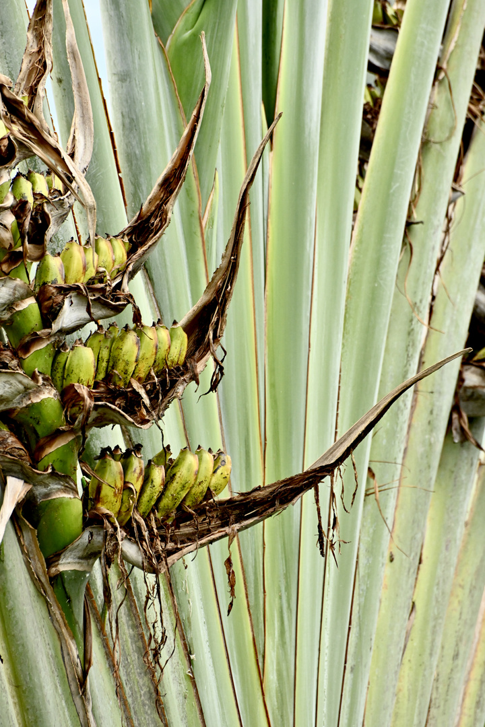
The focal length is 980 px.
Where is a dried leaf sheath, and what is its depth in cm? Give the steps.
Position in the image: (236, 506)
Opposite edges: (49, 573), (468, 349)
Apparent size = √((468 - 49)² + (573 - 349)²) = 475 px
Real size ≈ 43.0 cm
Depth = focal length × real size / apparent size = 980 × 43.0 / 475 = 88.7 cm
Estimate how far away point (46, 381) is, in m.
0.843
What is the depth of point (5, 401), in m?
0.825
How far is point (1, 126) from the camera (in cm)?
81.4
